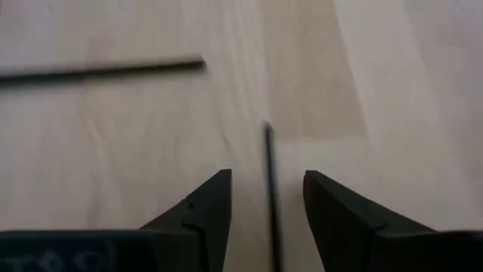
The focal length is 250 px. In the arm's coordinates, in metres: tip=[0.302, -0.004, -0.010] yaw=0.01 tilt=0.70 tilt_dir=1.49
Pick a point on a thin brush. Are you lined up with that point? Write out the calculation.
Thin brush: at (269, 174)
Spot straight below the gripper: (265, 181)
Error right in the image: about 0.002 m
Error up in the image: about 0.003 m
Image right, in the arm's axes = (cos(yaw), sin(yaw)) = (cos(0.01), sin(0.01)) = (1.000, 0.010)
Image up, in the arm's axes = (-sin(yaw), cos(yaw)) = (-0.010, 1.000)
Move = error right * image right + error up * image up = 0.002 * (1.000, 0.010) + 0.003 * (-0.010, 1.000) = (0.002, 0.003) m
Goal = tip + move = (0.302, -0.004) + (0.002, 0.003) = (0.304, -0.001) m
Length of the move = sqrt(0.002^2 + 0.003^2) = 0.004 m
Lined up (within 0.02 m)? 0.004 < 0.02, so yes
